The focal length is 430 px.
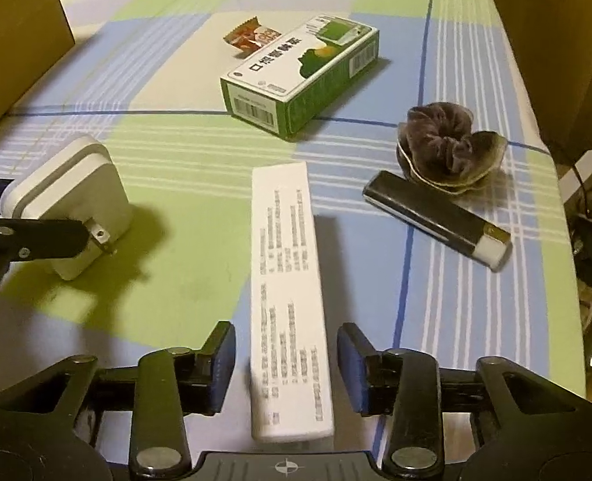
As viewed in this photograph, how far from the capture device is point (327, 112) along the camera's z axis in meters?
0.289

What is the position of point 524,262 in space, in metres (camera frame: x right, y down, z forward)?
(0.118, 0.012, 0.203)

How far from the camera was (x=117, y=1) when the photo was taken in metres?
0.487

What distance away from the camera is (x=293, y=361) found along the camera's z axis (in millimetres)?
126

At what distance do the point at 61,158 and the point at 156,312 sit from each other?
90mm

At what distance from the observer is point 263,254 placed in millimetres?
154

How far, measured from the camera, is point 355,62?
29.3cm

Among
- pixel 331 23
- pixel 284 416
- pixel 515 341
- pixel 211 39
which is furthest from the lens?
pixel 211 39

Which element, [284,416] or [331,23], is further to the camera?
[331,23]

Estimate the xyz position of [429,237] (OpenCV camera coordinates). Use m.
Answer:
(0.069, -0.001, 0.219)

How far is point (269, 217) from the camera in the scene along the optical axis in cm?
16.4

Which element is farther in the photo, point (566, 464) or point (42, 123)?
point (42, 123)

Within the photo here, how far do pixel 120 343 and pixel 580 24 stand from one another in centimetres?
77.3

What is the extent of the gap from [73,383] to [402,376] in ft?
0.221

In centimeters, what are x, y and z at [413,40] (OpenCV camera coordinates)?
(10.3, -17.2, 34.1)

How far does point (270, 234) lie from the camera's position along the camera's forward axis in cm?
15.9

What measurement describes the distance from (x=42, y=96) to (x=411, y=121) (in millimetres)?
343

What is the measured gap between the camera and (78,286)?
21.9 centimetres

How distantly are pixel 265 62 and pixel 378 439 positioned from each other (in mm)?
239

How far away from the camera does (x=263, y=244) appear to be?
0.157 meters

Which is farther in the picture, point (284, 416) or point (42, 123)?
point (42, 123)

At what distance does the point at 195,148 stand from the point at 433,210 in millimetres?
157

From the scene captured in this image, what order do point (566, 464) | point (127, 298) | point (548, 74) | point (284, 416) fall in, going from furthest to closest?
1. point (548, 74)
2. point (127, 298)
3. point (284, 416)
4. point (566, 464)
